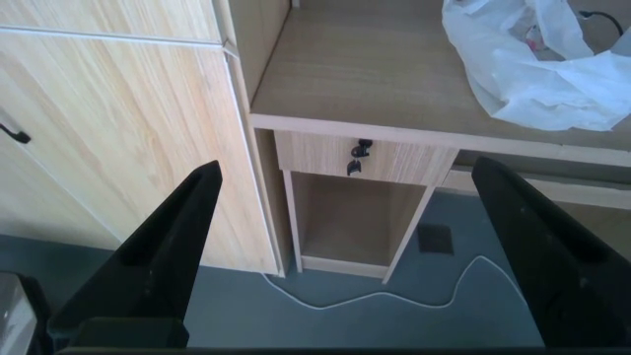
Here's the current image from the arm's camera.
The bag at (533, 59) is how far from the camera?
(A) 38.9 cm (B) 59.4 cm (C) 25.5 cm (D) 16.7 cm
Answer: (A) 38.9 cm
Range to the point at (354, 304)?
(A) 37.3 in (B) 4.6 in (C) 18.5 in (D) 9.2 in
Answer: (A) 37.3 in
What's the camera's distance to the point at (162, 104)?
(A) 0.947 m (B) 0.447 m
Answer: (B) 0.447 m
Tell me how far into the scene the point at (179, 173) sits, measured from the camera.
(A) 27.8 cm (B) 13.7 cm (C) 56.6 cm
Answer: (C) 56.6 cm
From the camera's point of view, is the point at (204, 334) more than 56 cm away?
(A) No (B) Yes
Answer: (B) Yes
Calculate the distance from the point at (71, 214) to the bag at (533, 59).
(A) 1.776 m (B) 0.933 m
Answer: (B) 0.933 m
